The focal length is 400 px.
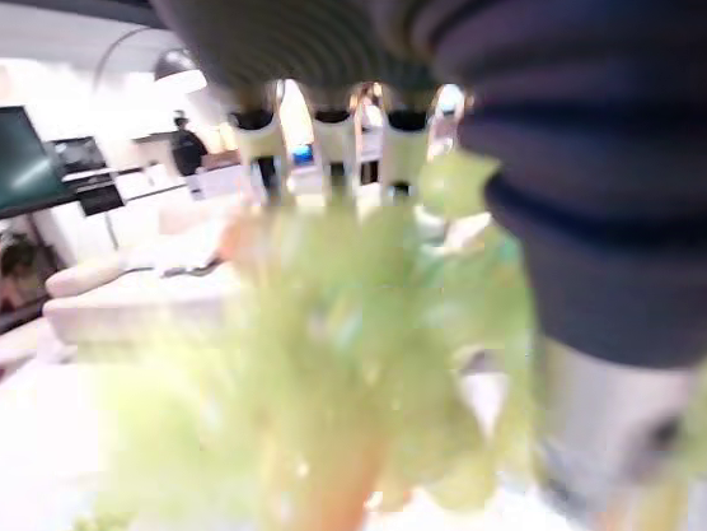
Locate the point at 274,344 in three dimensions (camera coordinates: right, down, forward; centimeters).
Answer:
(-2.4, 2.4, 12.0)

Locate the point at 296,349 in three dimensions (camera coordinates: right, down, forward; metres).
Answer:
(-0.017, 0.025, 0.117)

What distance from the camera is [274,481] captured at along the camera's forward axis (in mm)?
123

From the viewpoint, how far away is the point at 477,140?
5.6 cm

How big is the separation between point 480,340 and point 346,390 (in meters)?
0.041

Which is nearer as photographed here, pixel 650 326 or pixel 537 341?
pixel 650 326

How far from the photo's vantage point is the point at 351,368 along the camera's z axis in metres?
0.114

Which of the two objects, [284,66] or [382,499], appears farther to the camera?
[382,499]

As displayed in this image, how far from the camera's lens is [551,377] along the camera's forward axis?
0.234 ft

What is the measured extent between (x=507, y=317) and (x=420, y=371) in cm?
3.0

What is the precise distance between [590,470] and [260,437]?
9.5 cm

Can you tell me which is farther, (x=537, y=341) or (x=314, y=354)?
(x=314, y=354)

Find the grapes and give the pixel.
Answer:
[338, 383]

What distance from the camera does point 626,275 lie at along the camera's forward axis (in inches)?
1.77

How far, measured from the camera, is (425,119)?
125mm

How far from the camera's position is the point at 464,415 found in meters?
0.115

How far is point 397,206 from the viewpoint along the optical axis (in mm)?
117

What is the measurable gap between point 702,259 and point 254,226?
102 millimetres
